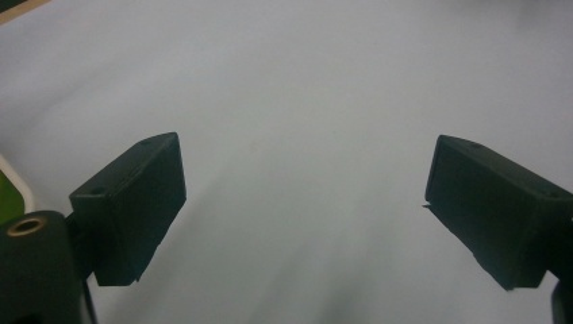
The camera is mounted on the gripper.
Operator: The spot at pixel (418, 68) and the spot at pixel (199, 41): how much farther off is the second one?
Options: 7 cm | 4 cm
Robot: 4 cm
Operator: I want the one farther from the camera, the spot at pixel (173, 172) or the spot at pixel (433, 232).
Options: the spot at pixel (173, 172) | the spot at pixel (433, 232)
Robot: the spot at pixel (433, 232)
Operator: Depth estimate for the spot at pixel (452, 222), please.
Options: 48 cm | 15 cm | 9 cm | 27 cm
Robot: 9 cm
Operator: Which is the far one, the spot at pixel (437, 77) or the spot at pixel (435, 278)?
Options: the spot at pixel (435, 278) | the spot at pixel (437, 77)
Robot: the spot at pixel (437, 77)
Operator: Q: distance between the spot at pixel (437, 77) and the spot at pixel (452, 222)?
Options: 26 cm | 16 cm
Robot: 16 cm
